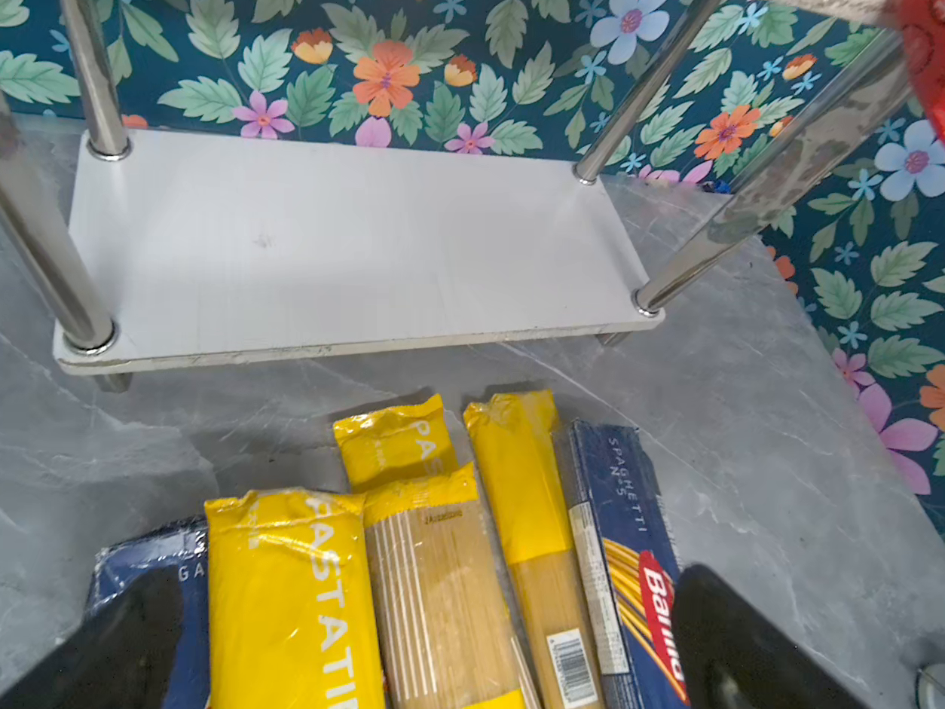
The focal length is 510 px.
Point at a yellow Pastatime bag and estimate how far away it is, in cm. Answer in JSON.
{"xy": [298, 699], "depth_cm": 24.6}
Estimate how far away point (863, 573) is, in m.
0.490
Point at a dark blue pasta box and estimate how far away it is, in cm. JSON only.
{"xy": [609, 479], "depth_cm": 38.3}
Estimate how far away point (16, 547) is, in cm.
31.3
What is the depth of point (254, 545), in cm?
27.0
